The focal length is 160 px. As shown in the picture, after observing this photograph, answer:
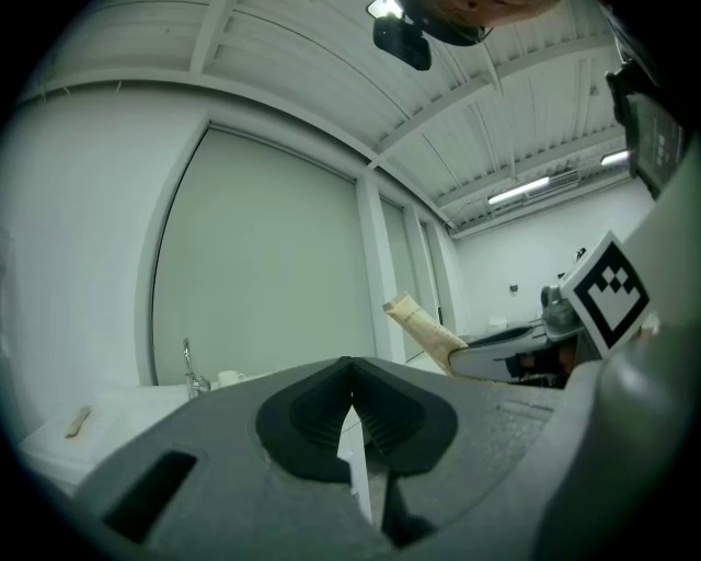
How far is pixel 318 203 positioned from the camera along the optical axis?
134.8 cm

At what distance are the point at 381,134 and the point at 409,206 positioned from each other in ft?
3.796

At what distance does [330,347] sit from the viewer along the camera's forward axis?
1.122 meters

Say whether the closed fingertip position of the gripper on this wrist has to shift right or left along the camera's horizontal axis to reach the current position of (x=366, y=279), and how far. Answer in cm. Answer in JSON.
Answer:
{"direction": "right", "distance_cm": 13.7}

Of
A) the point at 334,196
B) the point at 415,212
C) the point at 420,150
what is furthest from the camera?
the point at 415,212

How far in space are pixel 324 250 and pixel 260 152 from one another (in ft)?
3.223

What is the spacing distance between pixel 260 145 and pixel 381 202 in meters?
1.556

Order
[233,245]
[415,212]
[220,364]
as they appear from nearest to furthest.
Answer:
[220,364], [233,245], [415,212]

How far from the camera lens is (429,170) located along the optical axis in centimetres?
201.9

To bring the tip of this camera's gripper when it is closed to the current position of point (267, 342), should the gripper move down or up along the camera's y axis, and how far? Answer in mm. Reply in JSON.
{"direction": "down", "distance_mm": 314}

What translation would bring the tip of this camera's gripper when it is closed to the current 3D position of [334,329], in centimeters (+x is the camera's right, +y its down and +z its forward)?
(-12.9, 32.1, 107.5)

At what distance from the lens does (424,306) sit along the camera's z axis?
207.5 cm

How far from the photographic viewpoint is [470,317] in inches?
127.49

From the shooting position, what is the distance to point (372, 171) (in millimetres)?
1769

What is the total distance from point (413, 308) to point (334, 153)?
1.737 metres

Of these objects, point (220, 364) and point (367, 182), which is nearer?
point (220, 364)

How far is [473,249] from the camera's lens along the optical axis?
3369 mm

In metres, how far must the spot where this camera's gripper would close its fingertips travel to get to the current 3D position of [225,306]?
0.933

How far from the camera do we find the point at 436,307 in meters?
2.009

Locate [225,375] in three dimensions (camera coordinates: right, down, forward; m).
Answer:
(-0.511, 0.394, 0.518)

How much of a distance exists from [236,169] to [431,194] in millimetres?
2865

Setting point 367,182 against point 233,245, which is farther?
point 367,182

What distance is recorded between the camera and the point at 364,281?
1514mm

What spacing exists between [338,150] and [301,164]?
0.429 meters

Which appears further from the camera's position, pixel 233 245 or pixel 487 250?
pixel 487 250

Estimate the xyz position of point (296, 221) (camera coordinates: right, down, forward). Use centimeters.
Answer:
(-40.7, -42.3, 116.2)

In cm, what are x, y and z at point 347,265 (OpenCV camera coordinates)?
(-2.8, -11.2, 141.9)
